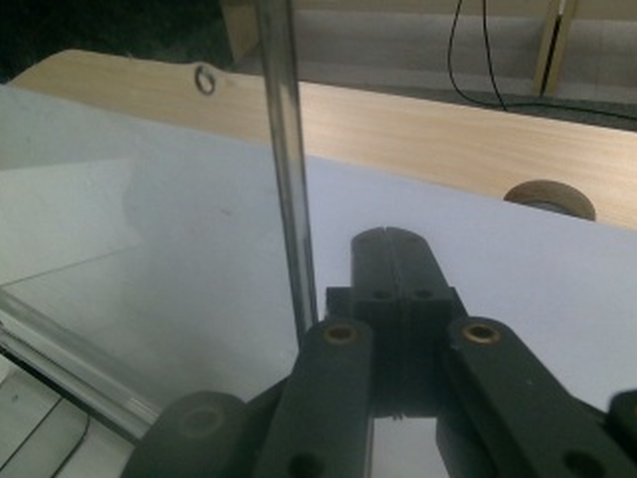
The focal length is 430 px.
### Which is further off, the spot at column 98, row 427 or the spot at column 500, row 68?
the spot at column 500, row 68

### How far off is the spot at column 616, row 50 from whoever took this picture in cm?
~122.4 centimeters

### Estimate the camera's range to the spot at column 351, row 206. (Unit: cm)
~24.0 centimeters

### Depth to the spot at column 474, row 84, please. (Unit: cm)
~135.1 centimeters

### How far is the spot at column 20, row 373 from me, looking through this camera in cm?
~21.3 centimeters

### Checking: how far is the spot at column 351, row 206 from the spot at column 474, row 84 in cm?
~130.1 centimeters

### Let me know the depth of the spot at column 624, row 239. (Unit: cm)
~19.3 centimeters

